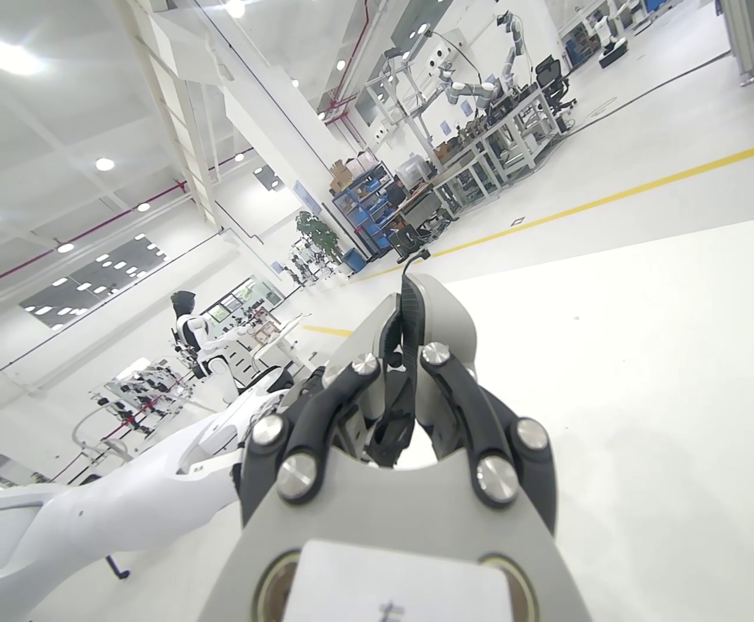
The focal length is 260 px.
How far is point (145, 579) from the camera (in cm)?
181.6
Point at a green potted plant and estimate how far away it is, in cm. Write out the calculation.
Pixel: (304, 223)
Opposite edges: (296, 216), (340, 250)
Apparent span = sqrt((340 - 296)^2 + (250 - 216)^2) = 56 px
Actual span: about 120.6 cm
Depth = focal length * actual span / apparent span = 260 * 120.6 / 56 = 559.9 cm
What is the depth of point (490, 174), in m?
3.697
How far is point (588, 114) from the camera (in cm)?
379.5
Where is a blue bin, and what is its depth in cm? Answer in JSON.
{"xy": [351, 258], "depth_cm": 530.8}
